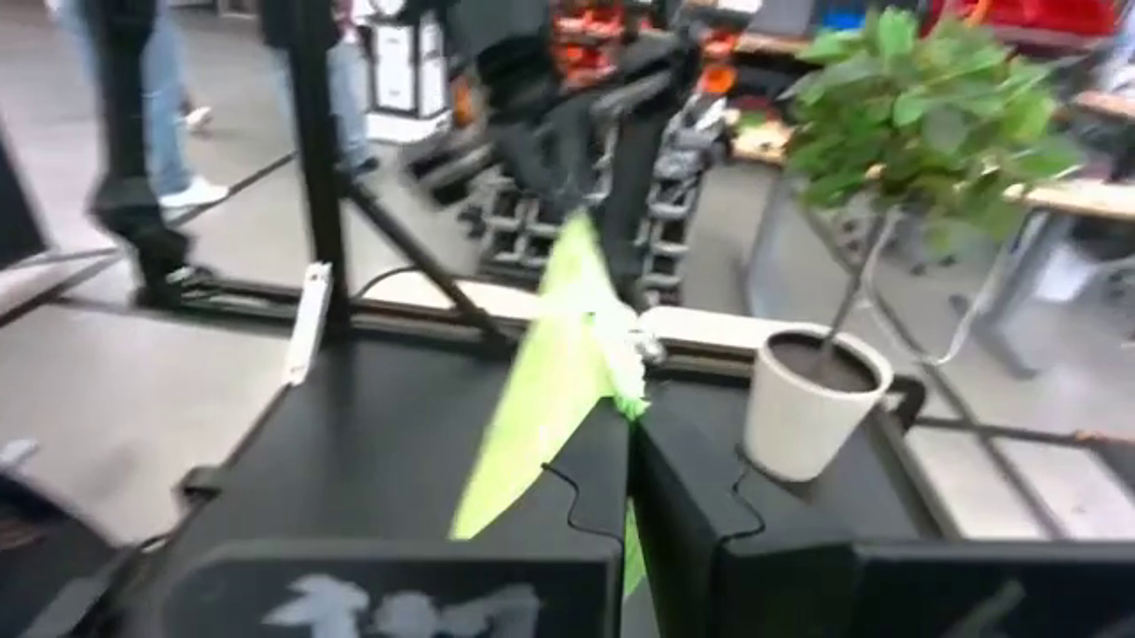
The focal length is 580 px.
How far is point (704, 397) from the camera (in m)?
0.747
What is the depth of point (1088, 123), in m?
3.265
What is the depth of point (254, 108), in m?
3.972
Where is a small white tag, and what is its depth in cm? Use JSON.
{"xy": [316, 277], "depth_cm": 71.2}
